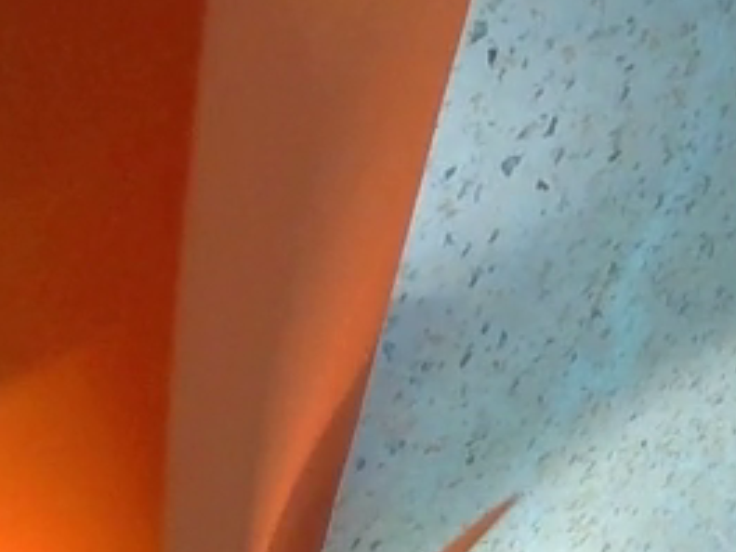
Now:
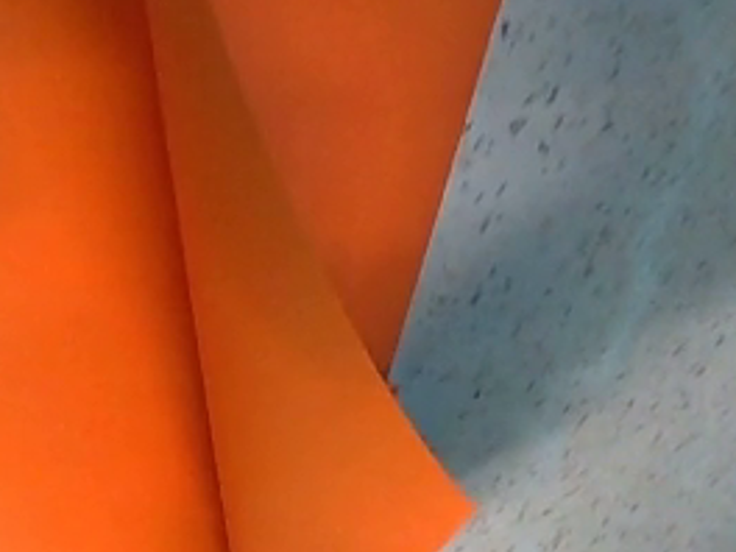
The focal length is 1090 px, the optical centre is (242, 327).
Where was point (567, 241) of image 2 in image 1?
[571, 284]
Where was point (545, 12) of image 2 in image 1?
[540, 32]
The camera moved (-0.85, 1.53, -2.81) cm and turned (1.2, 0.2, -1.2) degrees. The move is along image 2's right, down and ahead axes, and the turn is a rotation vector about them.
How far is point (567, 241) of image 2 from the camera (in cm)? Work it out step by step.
Match in image 1: (571, 284)
Lens distortion: small
With the camera's turn undone = (571, 284) rotated by (-1.2, -0.2, 1.2) degrees = (567, 314)
Parallax in y = 314 - 241 = 73 px
Pixels from centre = 314 - 327 = -13 px
Depth = (focal length * move down - pixels from centre * move ahead) / parallax = (1090 * 1.53 - (-13) * (-2.81)) / 73 = (1667.7 - 36.53) / 73 = 1631.17 / 73 = 22.3 cm
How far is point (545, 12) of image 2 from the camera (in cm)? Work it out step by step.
Match in image 1: (540, 32)
Lens distortion: small
With the camera's turn undone = (540, 32) rotated by (-1.2, -0.2, 1.2) degrees = (540, 63)
Parallax in y = 63 - 12 = 51 px
Pixels from centre = 63 - 327 = -264 px
Depth = (focal length * move down - pixels from centre * move ahead) / parallax = (1090 * 1.53 - (-264) * (-2.81)) / 51 = (1667.7 - 741.84) / 51 = 925.86 / 51 = 18.2 cm
